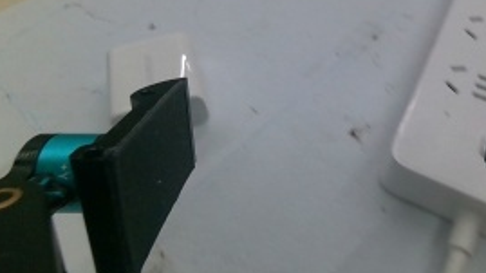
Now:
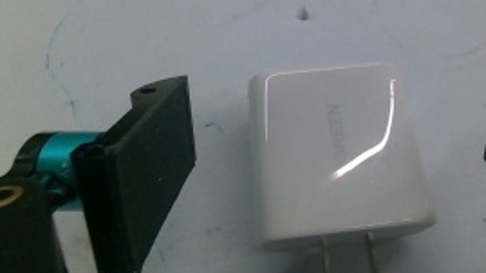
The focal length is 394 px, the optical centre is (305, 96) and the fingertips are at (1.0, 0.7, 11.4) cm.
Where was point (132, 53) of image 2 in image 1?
[45, 65]
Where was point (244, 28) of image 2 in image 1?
[115, 40]
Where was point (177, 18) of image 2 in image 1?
[73, 42]
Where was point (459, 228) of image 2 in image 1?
[238, 115]
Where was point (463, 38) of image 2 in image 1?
[248, 23]
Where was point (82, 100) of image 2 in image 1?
[14, 93]
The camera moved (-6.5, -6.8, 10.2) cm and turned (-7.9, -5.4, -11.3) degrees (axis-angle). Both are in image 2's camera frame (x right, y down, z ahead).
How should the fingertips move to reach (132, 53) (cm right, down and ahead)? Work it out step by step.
Same point in image 1: (45, 65)
Lens distortion: small
Corrected for the turn = (45, 65) rotated by (7.9, 5.4, 11.3) degrees = (105, -33)
Disparity in y = -33 - 53 = -86 px
Pixels from centre = -33 - 96 = -129 px
Depth = (focal length * move down - pixels from centre * move ahead) / disparity = (394 * (-6.8) - (-129) * 10.2) / (-86) = (-2679.2 - (-1315.8)) / (-86) = -1363.4 / (-86) = 15.9 cm
Right of the camera = (x - centre x) * depth / focal length = (132 - 305) * 15.9 / 394 = -7.0 cm
Down from the camera = (y - centre y) * depth / focal length = (53 - 96) * 15.9 / 394 = -1.7 cm
Offset = (right, down, depth) - fingertips = (-7.0, -1.7, 15.9) - (1.0, 0.7, 11.4) = (-8.0, -2.4, 4.5) cm
If I closed now, would that point be between the fingertips? no
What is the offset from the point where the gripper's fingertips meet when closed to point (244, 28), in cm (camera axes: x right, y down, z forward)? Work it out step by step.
Same point in image 1: (115, 40)
Lens distortion: small
Corrected for the turn = (115, 40) rotated by (7.9, 5.4, 11.3) degrees = (173, -46)
Disparity in y = -46 - 28 = -74 px
Pixels from centre = -46 - 96 = -142 px
Depth = (focal length * move down - pixels from centre * move ahead) / disparity = (394 * (-6.8) - (-142) * 10.2) / (-74) = (-2679.2 - (-1448.4)) / (-74) = -1230.8 / (-74) = 16.6 cm
Right of the camera = (x - centre x) * depth / focal length = (244 - 305) * 16.6 / 394 = -2.6 cm
Down from the camera = (y - centre y) * depth / focal length = (28 - 96) * 16.6 / 394 = -2.9 cm
Offset = (right, down, depth) - fingertips = (-2.6, -2.9, 16.6) - (1.0, 0.7, 11.4) = (-3.6, -3.6, 5.2) cm
If I closed now, would that point be between the fingertips? no
